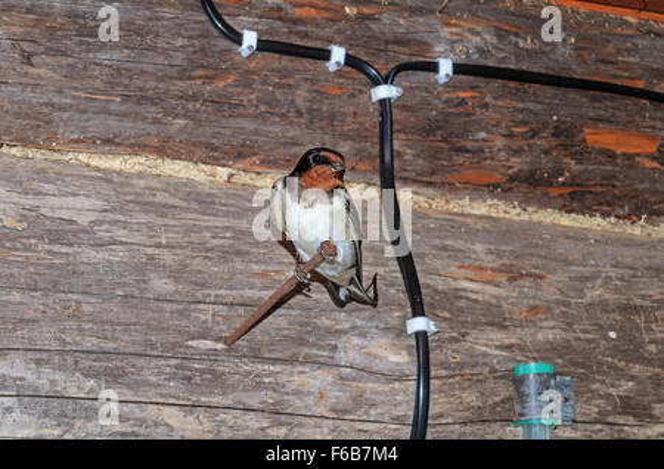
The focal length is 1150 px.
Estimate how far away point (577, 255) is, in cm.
103.5
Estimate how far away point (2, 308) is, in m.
0.901
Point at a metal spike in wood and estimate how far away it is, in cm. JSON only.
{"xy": [282, 292], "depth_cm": 88.8}
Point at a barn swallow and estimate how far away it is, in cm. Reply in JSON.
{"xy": [320, 221], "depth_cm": 94.4}
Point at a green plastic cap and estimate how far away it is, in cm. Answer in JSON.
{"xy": [533, 369], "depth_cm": 94.6}
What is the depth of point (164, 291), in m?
0.935
